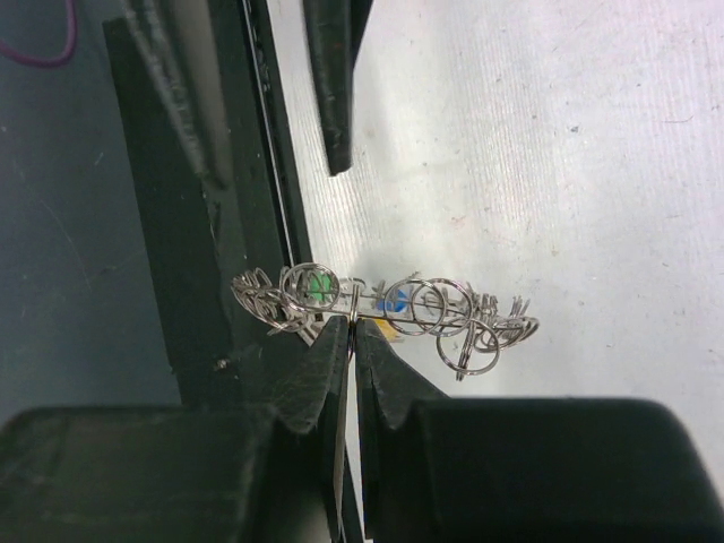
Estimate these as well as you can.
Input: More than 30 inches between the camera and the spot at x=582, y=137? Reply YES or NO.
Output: NO
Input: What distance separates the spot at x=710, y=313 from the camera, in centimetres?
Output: 32.2 centimetres
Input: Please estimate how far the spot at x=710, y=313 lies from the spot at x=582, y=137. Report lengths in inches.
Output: 6.3 inches
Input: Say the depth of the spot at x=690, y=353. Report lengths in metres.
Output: 0.327 metres
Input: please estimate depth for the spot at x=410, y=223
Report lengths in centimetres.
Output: 36.3 centimetres
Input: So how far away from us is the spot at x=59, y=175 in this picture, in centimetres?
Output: 43.0 centimetres
